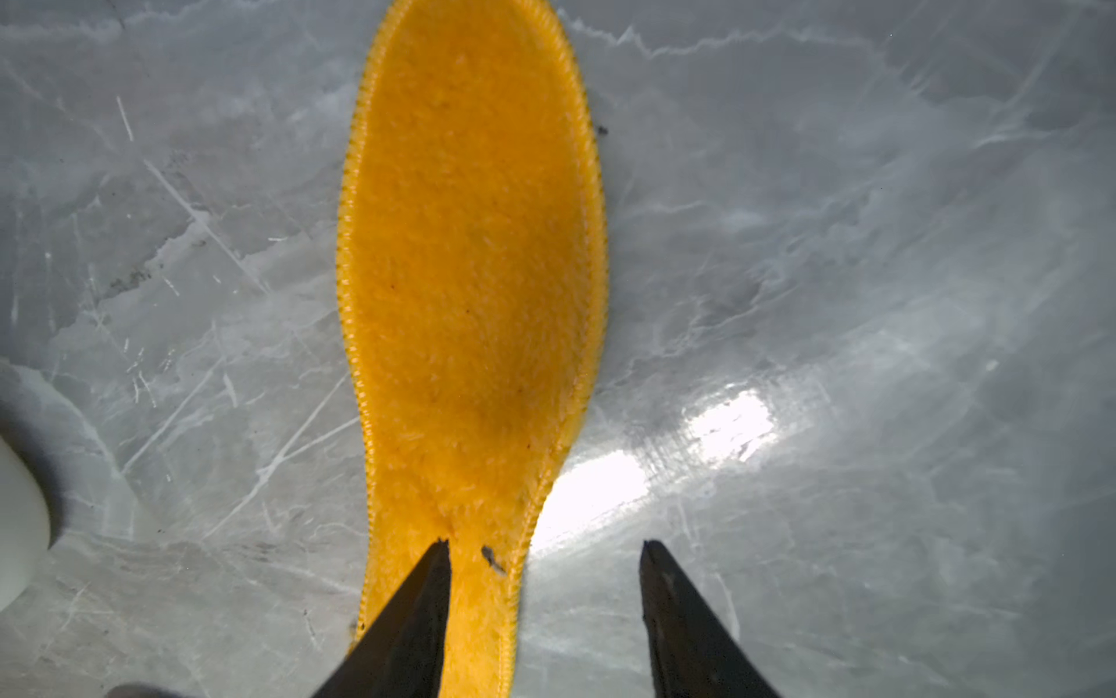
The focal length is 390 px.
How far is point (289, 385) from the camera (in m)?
0.137
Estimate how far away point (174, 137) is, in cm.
12.0
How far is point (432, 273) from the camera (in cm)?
11.7
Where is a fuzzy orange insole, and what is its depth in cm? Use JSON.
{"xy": [474, 265], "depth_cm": 11.5}
